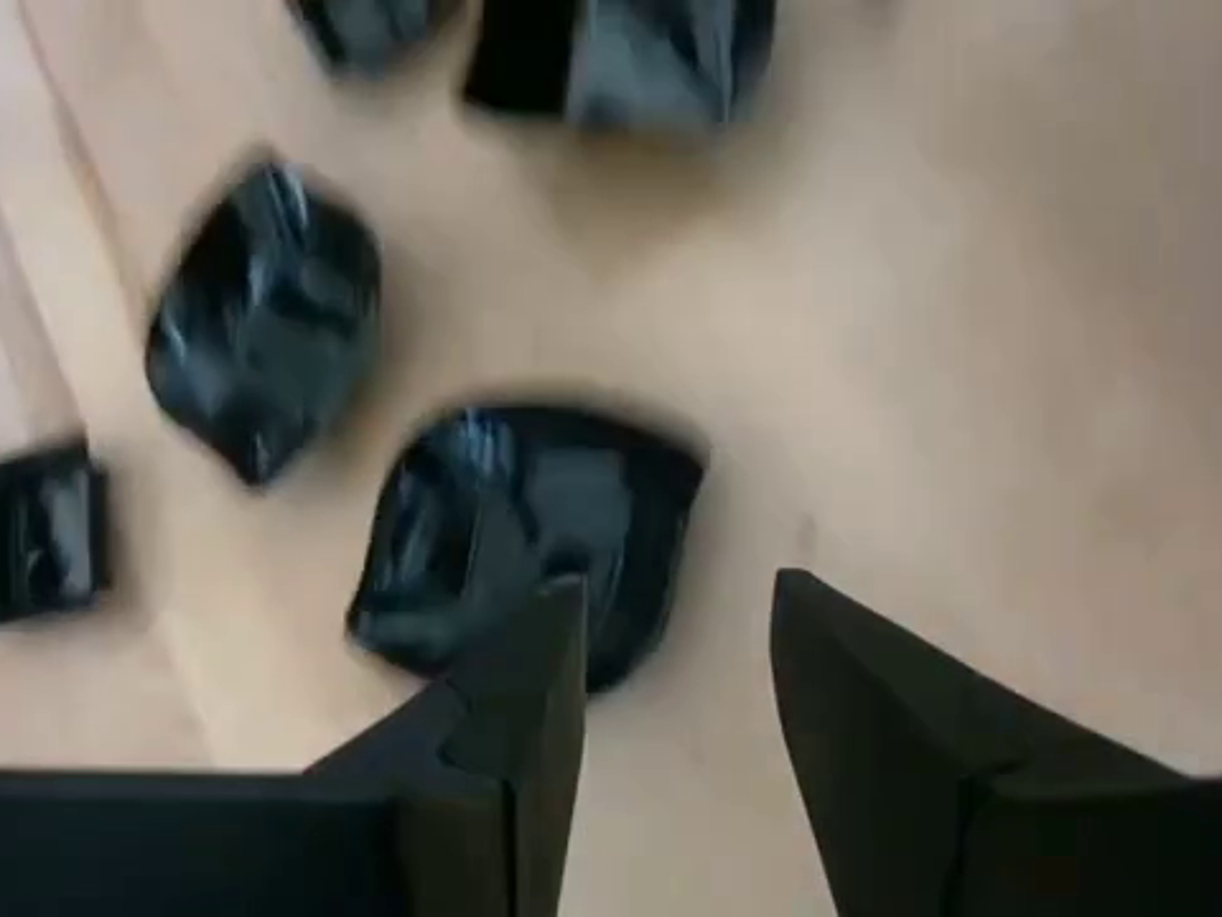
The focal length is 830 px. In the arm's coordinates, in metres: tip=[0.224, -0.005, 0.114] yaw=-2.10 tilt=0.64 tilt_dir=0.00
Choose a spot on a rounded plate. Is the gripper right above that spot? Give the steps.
Rounded plate: at (528, 533)
Going straight down, the gripper lands at: (790, 613)
Offset right in the image ≈ -0.064 m
Offset up in the image ≈ 0.020 m
Image right, in the arm's axes = (cos(yaw), sin(yaw)) = (cos(-2.10), sin(-2.10)) = (-0.505, -0.863)
Image up, in the arm's axes = (-sin(yaw), cos(yaw)) = (0.863, -0.505)
Move = offset right · image right + offset up · image up = -0.064 · (-0.505, -0.863) + 0.020 · (0.863, -0.505) = (0.050, 0.045) m
New position = tip + move = (0.224, -0.005) + (0.050, 0.045) = (0.274, 0.040) m
Distance to move = √(0.050² + 0.045²) = 0.067 m
Lined up (within 0.02 m)? 0.067 ≥ 0.02, so no
